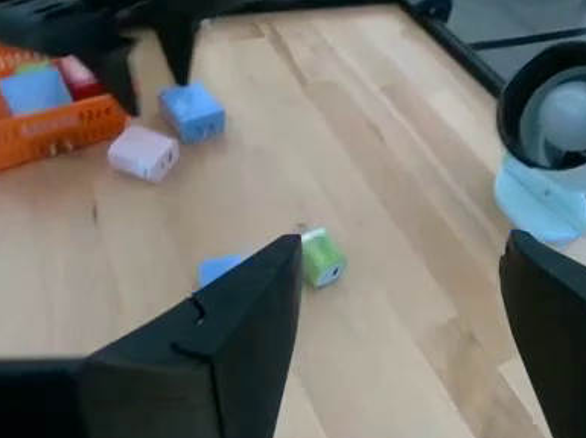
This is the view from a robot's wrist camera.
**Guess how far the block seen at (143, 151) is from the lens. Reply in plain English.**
Around 426 mm.

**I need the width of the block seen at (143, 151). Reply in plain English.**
About 53 mm.

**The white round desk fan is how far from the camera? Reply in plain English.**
About 400 mm from the camera.

